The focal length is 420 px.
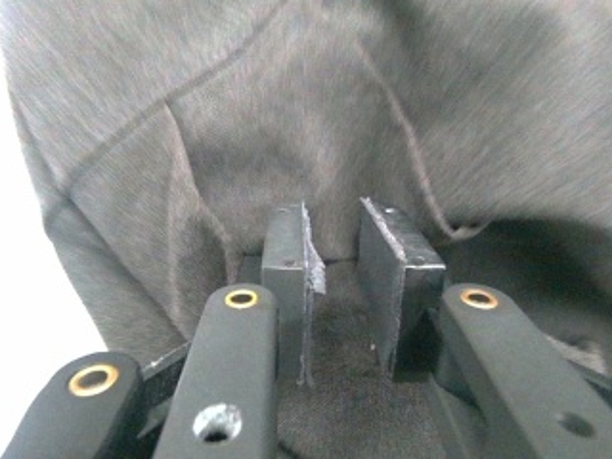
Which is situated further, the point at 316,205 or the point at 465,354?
the point at 316,205

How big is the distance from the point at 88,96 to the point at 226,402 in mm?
112

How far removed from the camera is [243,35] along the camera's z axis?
0.124 m

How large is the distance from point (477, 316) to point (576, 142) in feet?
0.197

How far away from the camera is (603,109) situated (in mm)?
100

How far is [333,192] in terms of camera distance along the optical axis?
0.125 m

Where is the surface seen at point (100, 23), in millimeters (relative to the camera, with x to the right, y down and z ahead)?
(-63, -63, 125)

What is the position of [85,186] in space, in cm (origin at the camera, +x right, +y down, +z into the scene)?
(-6.8, -1.3, 12.6)

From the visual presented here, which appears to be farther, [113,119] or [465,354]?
[113,119]

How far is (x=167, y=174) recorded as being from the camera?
12.4 centimetres

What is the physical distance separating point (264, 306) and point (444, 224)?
0.215ft

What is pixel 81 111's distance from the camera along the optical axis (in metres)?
0.124

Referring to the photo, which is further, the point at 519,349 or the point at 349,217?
the point at 349,217

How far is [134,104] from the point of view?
12.4 cm

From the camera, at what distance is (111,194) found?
0.126 meters

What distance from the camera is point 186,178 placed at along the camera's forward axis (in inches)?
4.89

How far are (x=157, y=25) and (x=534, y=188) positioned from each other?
0.116m

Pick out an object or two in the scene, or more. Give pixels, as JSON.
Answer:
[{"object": "cloth", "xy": [345, 123]}]
